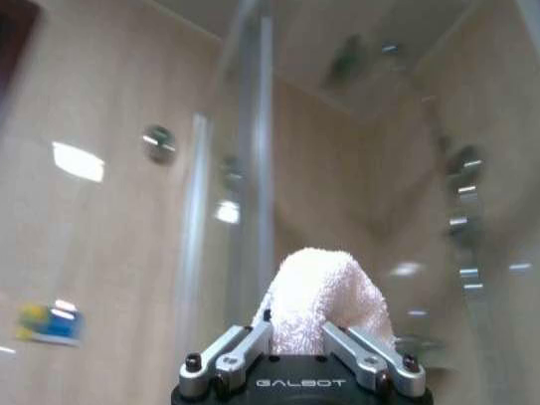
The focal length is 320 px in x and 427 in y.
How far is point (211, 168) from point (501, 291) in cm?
91.8

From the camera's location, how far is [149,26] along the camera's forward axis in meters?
1.213

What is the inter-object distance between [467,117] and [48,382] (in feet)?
4.439

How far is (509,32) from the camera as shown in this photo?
40.53 inches

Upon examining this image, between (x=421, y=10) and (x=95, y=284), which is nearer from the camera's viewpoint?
(x=95, y=284)

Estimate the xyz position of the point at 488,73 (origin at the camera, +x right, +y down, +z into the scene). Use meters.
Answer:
(0.725, -0.321, 1.065)

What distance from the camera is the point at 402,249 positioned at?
49.20 inches

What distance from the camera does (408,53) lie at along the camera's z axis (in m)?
1.288

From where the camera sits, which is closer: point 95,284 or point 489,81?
point 95,284

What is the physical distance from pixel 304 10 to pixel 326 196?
0.536 metres

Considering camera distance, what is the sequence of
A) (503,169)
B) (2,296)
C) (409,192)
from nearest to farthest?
(2,296), (503,169), (409,192)

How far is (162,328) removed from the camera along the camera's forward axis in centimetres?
86.3

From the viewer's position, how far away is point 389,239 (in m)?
1.309

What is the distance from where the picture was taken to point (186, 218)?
987 mm

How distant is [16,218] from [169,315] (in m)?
0.418

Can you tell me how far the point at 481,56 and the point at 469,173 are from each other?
31.0cm

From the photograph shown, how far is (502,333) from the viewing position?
0.909 meters

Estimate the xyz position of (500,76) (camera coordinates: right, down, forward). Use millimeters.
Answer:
(738, -303, 1027)

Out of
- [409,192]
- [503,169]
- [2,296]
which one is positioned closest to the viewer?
[2,296]

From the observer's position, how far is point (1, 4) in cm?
96.3

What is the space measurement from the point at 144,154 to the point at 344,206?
2.551 feet

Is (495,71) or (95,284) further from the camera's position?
(495,71)

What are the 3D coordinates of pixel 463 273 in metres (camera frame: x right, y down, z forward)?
(0.617, 0.169, 1.013)
